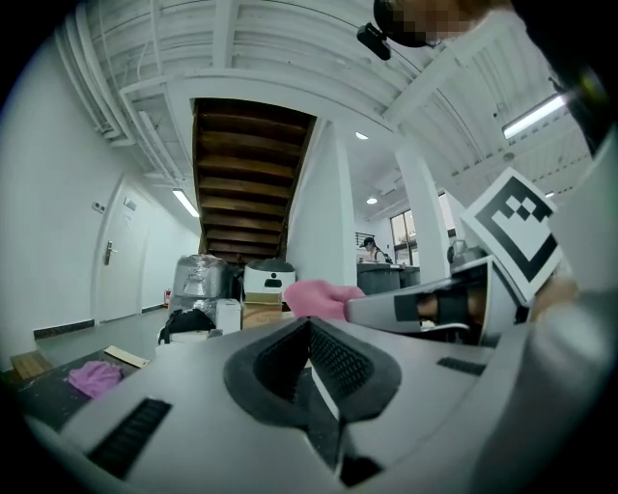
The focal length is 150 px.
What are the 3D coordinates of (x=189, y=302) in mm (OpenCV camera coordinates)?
(-1095, 529, 1079)

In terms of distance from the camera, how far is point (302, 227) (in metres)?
1.789

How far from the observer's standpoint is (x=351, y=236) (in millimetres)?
915

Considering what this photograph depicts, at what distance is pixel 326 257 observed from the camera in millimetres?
1085

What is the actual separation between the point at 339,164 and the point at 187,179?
2.697 m

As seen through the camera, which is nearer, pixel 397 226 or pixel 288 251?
pixel 288 251

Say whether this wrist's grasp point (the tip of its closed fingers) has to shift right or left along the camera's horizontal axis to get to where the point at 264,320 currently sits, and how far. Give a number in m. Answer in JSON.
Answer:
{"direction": "left", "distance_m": 0.352}

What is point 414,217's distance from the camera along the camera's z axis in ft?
3.979

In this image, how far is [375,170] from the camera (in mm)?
4963

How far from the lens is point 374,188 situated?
5.885 meters

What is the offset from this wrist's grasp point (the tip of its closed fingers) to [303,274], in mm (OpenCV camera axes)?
(-54, 262, 1451)

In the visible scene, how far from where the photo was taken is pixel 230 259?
2.284m

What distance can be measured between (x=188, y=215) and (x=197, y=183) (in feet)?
9.216

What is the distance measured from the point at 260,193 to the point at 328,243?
1.176 metres

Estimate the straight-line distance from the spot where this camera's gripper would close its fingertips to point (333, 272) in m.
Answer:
0.874

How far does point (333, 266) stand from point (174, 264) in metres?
3.977

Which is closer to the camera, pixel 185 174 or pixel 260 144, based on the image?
pixel 260 144

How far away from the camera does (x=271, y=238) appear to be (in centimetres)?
233.9

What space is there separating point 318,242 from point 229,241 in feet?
5.645

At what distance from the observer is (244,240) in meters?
2.181

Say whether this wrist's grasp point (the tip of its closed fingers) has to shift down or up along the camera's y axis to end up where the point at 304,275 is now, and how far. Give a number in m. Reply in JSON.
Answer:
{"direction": "down", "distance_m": 0.267}

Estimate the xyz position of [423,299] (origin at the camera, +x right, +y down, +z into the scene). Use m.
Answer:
(0.078, 0.037, 0.080)

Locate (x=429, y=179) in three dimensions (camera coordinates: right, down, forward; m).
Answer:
(1.198, -0.652, 1.118)

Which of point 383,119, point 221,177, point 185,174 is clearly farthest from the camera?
point 185,174

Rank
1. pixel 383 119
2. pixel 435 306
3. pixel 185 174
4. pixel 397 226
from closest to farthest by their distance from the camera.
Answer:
pixel 435 306 < pixel 383 119 < pixel 185 174 < pixel 397 226

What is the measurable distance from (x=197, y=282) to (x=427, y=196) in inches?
89.89

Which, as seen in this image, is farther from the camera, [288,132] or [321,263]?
[288,132]
